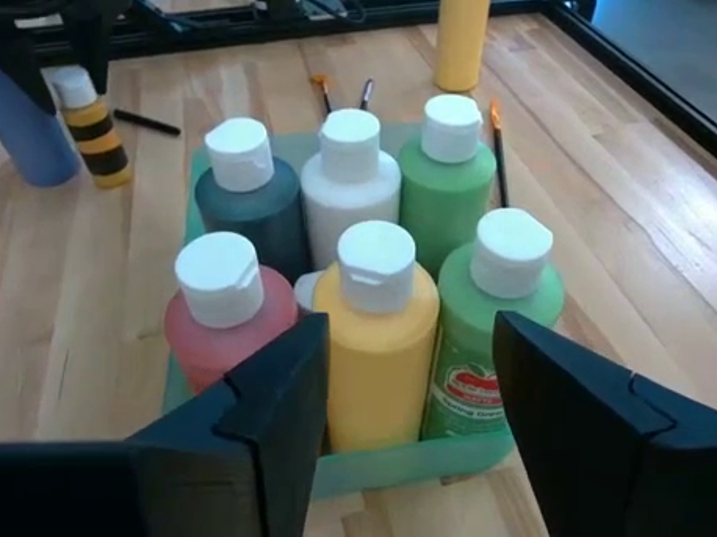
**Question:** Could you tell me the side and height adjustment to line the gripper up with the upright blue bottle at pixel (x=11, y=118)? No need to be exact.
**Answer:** 12 inches left, then 1 inch up

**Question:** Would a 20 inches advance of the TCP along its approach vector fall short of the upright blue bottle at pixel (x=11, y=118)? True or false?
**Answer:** false

